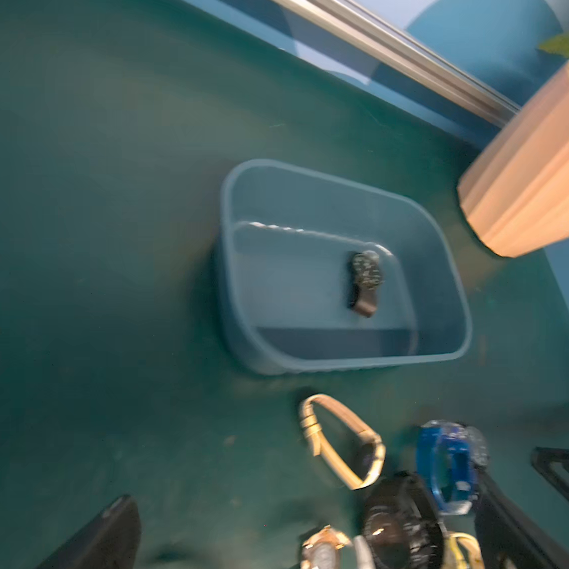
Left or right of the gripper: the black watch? right
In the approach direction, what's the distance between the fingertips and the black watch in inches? 9.5
